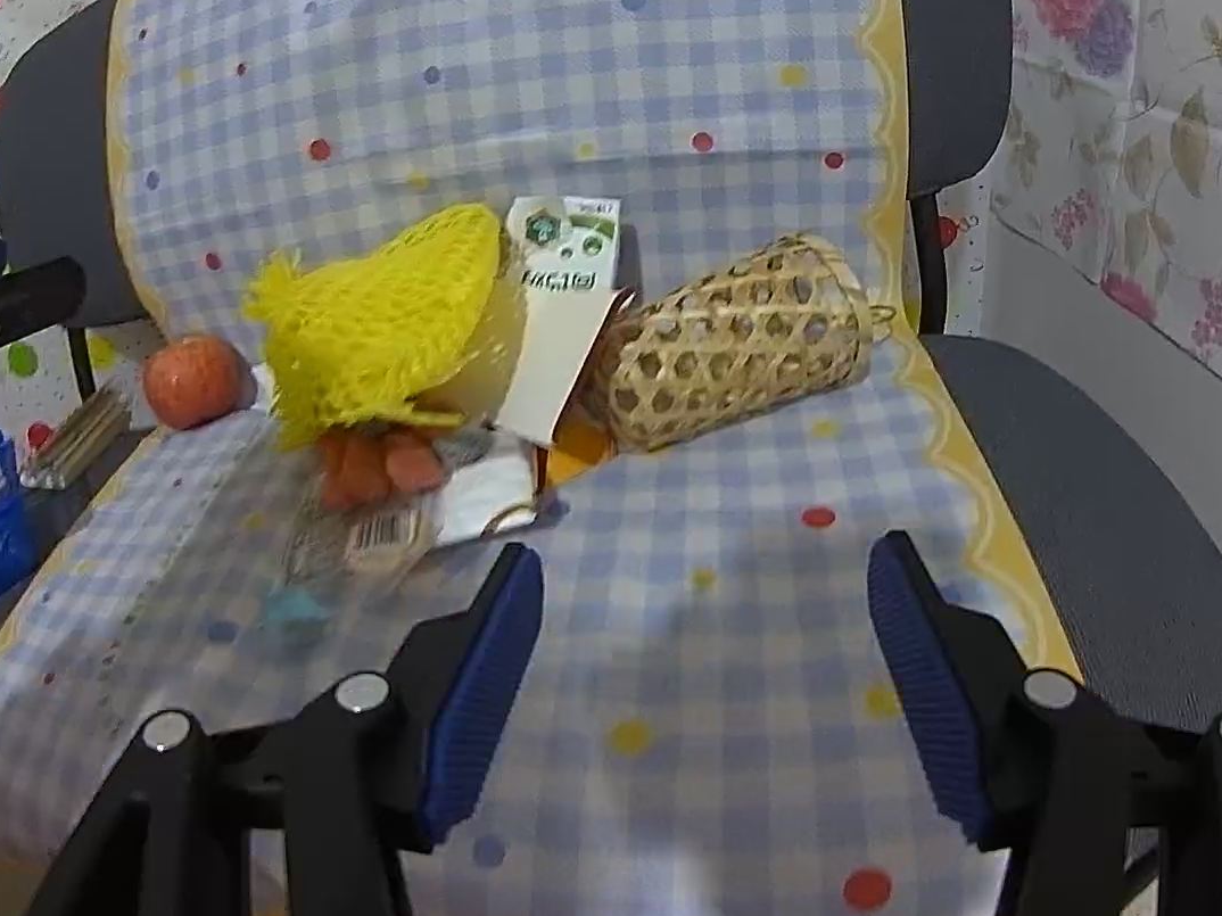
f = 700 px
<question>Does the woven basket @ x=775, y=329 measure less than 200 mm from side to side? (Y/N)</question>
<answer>Y.</answer>
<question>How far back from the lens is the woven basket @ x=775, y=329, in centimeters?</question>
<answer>34.7 cm.</answer>
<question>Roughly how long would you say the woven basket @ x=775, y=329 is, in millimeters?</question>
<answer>146 mm.</answer>
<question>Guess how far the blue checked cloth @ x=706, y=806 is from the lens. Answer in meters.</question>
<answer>0.198 m.</answer>
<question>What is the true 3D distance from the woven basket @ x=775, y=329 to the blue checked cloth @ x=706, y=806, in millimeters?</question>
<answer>224 mm.</answer>
